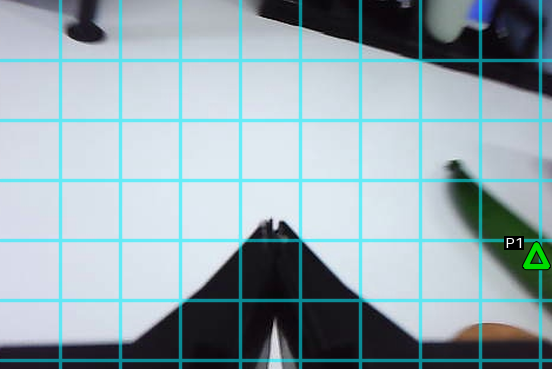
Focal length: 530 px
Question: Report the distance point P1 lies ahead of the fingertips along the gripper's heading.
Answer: around 161 mm

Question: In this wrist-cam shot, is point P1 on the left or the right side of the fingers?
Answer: right

